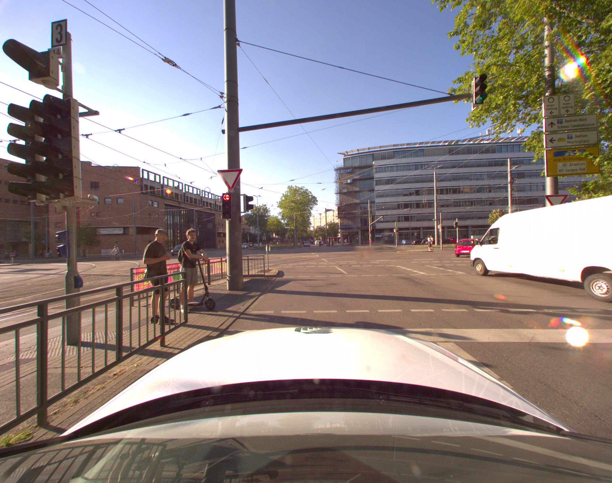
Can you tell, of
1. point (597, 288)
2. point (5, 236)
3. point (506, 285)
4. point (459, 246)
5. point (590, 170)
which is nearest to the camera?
point (597, 288)

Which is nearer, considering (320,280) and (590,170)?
(320,280)

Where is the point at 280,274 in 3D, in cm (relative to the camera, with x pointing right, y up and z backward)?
(-141, -164, -1091)

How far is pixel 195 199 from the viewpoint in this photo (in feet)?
250

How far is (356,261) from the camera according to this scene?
16.9 meters

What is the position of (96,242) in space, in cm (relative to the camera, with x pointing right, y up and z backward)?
(-4354, -46, -4665)

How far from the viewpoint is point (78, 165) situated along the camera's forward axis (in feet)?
10.5

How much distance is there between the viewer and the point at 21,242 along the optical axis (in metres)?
54.2

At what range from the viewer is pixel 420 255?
2052 centimetres

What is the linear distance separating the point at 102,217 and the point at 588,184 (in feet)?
239

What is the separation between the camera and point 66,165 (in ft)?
9.99

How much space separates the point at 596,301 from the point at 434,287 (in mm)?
3421

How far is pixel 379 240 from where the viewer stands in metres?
62.1

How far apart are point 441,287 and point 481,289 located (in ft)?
3.53

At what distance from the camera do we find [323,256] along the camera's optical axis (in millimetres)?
22483

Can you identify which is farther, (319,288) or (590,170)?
(590,170)

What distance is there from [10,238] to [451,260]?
286 ft

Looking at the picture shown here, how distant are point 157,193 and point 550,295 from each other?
72825mm

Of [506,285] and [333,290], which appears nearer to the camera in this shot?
[333,290]

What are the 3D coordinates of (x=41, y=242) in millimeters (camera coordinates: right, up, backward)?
(-62942, -578, -53676)

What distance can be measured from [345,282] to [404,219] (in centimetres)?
5581

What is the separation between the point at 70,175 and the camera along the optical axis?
318 centimetres

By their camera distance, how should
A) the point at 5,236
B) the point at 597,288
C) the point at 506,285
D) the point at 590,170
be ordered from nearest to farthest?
the point at 597,288, the point at 506,285, the point at 590,170, the point at 5,236
